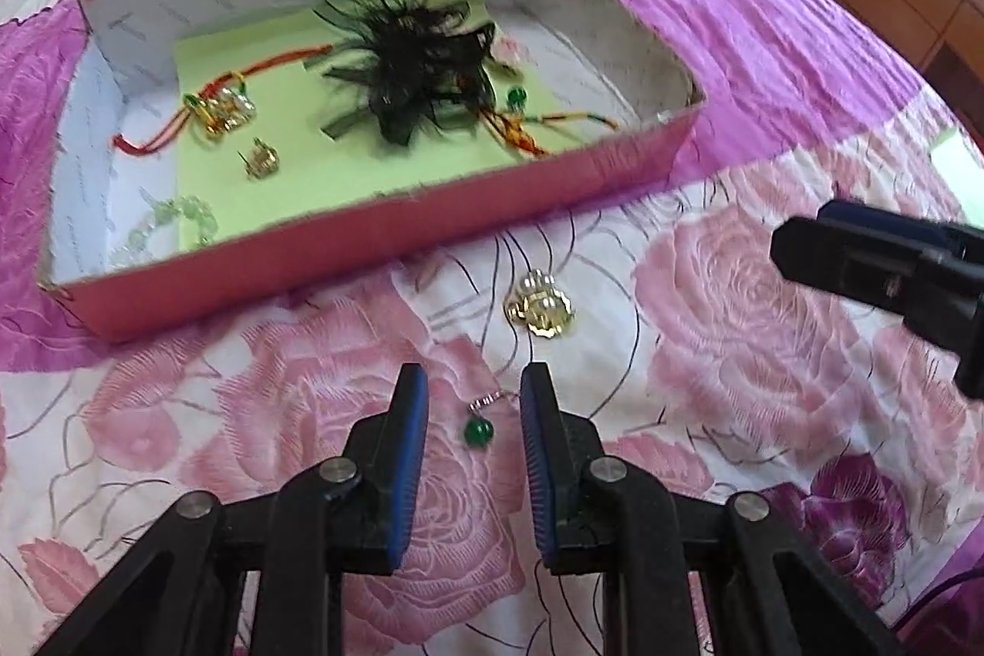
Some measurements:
**Is the gold ornament at column 540, row 305's width bigger than 0.055 metres? Reply YES or NO.**
NO.

**Is the black feather hair clip at column 417, row 58 nearer the camera than the green bead earring at column 479, row 430, or is it the reverse?**
The green bead earring.

**please estimate depth for the small gold earring at column 261, row 159**
0.189 metres.

**If you measured from the camera, would the open pink box at column 325, row 251 or the gold ornament at column 540, row 305 be closer?**
The open pink box.

